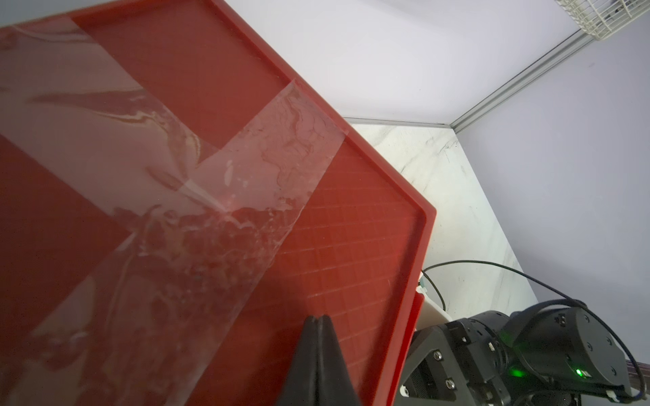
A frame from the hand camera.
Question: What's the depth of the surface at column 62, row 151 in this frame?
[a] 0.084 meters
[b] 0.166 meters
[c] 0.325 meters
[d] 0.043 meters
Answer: a

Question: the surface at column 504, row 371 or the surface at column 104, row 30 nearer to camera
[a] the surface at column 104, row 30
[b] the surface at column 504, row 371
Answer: a

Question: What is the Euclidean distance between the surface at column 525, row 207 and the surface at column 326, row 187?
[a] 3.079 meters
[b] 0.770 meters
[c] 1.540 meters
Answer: b

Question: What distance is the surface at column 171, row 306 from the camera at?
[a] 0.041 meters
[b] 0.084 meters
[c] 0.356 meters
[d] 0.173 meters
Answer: b

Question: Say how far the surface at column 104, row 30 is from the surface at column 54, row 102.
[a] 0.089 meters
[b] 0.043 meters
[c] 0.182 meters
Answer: b

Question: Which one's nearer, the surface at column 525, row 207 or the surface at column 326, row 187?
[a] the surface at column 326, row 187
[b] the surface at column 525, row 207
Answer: a

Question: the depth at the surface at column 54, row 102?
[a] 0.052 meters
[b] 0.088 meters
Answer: b

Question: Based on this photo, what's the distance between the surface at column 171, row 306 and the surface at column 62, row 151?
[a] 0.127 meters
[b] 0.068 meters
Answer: b

